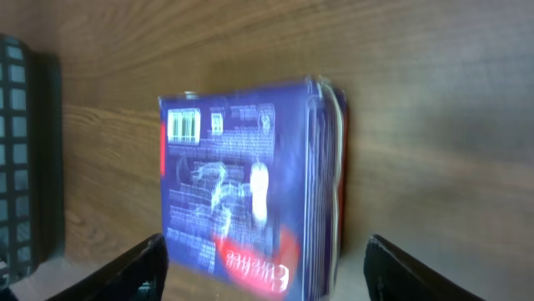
How far would the fingers have to move in a straight line to touch the barcode at x=184, y=118? 11 centimetres
